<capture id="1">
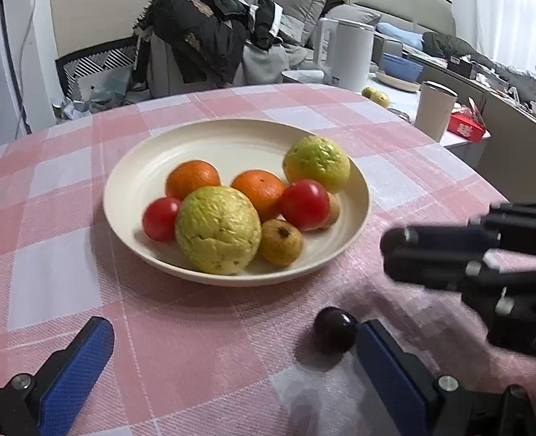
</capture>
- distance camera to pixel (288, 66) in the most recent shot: 1353 millimetres
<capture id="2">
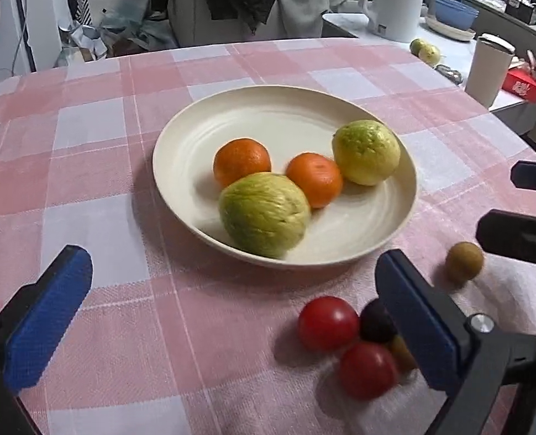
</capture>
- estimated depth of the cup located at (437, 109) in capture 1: 622 millimetres
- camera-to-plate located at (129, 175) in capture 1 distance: 254 millimetres
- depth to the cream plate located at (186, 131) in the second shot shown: 314 millimetres
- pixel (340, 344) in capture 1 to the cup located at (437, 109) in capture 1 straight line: 711 millimetres
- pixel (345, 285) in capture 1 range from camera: 205 millimetres
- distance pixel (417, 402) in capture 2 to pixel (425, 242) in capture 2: 138 millimetres
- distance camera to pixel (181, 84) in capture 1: 1204 millimetres
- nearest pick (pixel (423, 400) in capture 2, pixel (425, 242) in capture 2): pixel (423, 400) in capture 2
